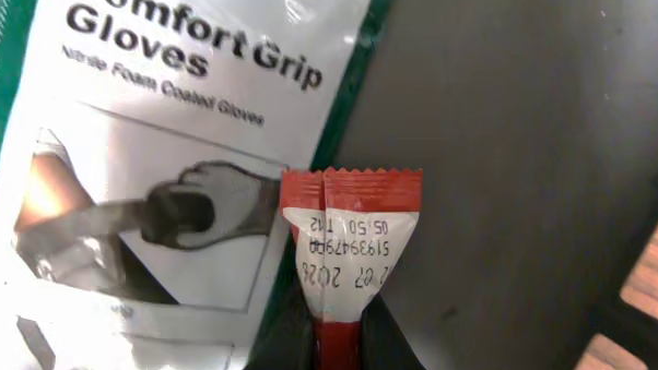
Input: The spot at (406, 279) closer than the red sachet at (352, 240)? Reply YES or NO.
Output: NO
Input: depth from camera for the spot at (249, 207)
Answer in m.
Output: 0.083 meters
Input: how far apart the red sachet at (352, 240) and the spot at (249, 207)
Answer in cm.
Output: 2.5 centimeters
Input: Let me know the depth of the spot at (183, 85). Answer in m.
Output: 0.074 meters
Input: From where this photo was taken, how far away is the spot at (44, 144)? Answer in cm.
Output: 7.3 centimeters
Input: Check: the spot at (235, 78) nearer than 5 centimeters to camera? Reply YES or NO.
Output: NO
